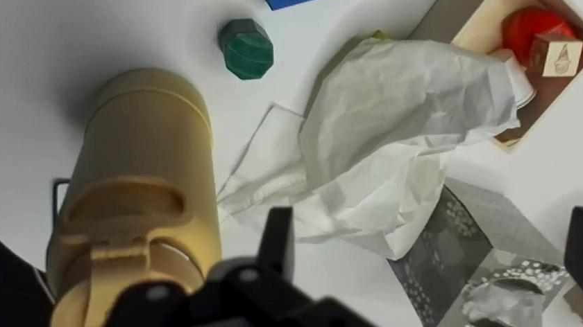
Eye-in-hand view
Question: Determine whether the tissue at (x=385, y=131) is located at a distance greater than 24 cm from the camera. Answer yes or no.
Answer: yes

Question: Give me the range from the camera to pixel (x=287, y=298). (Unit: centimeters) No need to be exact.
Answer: 11

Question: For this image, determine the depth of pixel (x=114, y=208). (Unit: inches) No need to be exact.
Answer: 10

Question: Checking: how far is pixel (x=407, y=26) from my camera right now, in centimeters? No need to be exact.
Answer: 46

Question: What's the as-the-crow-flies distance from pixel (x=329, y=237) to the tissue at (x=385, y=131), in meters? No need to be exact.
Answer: 0.14

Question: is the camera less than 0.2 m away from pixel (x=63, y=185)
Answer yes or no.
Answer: no

